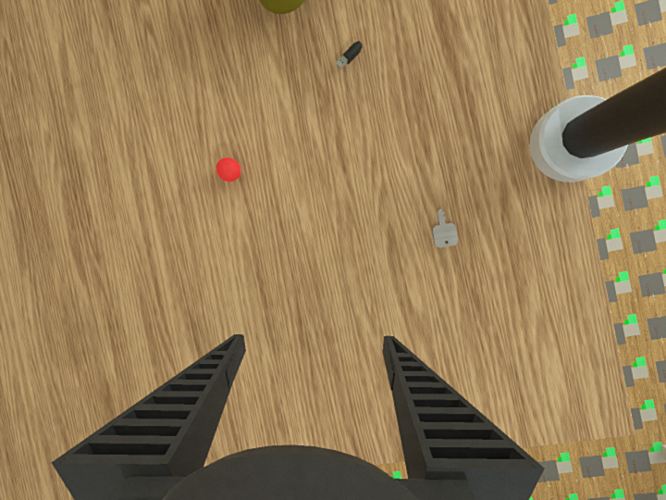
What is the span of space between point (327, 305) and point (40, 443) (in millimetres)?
473

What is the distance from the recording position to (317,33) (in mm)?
344

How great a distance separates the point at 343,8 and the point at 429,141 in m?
0.196

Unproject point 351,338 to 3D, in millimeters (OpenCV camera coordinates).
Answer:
(23, 112, 349)

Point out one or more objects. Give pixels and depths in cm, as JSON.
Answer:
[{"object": "plug", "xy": [350, 55], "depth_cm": 32.8}, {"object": "ball", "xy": [228, 169], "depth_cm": 33.2}, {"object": "key", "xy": [444, 232], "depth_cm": 33.1}]

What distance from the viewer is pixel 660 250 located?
102.2cm

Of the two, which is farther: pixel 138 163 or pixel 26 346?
pixel 26 346

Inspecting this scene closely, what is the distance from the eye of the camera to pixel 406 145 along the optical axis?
0.336m

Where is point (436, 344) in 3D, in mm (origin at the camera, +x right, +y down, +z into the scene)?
(127, 116, 338)

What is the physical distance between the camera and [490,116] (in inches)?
12.79

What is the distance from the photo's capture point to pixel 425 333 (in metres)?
0.340

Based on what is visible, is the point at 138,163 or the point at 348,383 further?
the point at 138,163

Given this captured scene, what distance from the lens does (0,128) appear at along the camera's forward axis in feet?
1.297

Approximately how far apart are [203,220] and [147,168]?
10.7 cm

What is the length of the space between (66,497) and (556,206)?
0.769 m

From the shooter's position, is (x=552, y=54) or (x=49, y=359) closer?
(x=552, y=54)

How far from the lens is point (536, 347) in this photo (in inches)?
12.84

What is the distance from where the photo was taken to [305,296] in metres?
0.354
